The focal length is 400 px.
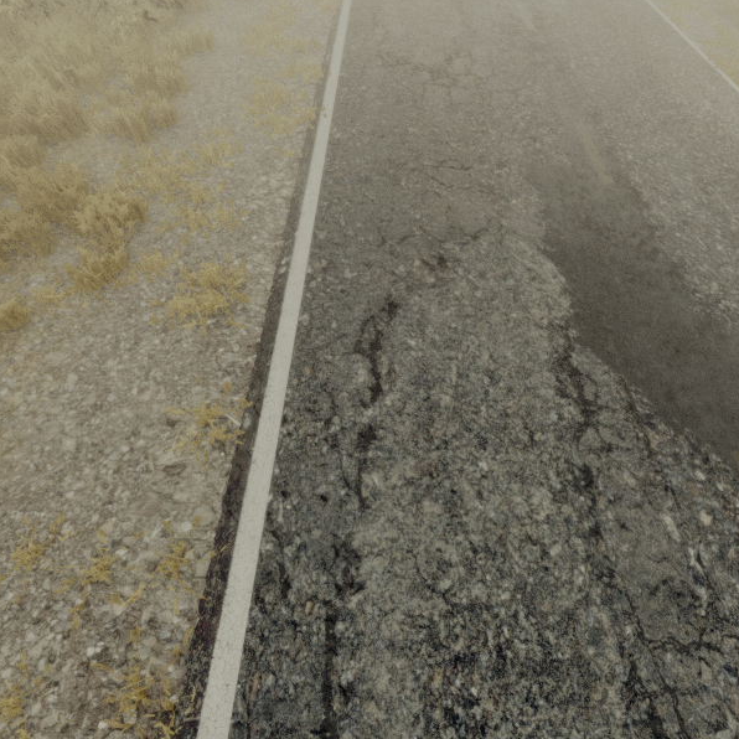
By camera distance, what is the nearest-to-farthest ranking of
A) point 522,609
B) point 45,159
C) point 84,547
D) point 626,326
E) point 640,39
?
point 522,609, point 84,547, point 626,326, point 45,159, point 640,39

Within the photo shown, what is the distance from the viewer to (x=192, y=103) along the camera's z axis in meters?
5.77

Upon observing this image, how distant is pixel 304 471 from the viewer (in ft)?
9.39

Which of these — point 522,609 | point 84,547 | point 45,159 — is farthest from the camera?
point 45,159

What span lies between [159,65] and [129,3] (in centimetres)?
213

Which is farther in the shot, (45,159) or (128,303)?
(45,159)

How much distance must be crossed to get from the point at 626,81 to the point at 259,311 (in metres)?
7.51

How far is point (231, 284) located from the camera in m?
3.82

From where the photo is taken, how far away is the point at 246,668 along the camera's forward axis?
2.27 meters

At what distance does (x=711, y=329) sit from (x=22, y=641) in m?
5.80

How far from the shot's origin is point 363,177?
476 centimetres

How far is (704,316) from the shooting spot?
3.79m

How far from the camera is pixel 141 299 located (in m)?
3.81

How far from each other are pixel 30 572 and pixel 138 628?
851 millimetres

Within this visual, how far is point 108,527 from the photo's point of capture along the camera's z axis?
276cm

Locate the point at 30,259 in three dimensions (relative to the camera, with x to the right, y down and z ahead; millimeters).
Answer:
(-3389, -1102, 3979)

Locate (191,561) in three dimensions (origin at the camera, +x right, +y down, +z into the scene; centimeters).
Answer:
(-117, 125, 264)

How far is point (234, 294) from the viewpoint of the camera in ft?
12.3

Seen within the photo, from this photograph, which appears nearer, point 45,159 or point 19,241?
point 19,241

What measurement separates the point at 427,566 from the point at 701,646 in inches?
65.4

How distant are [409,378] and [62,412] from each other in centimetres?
277

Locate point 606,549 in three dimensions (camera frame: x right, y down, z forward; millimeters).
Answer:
(1570, 1188, 2630)

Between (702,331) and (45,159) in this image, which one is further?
(45,159)
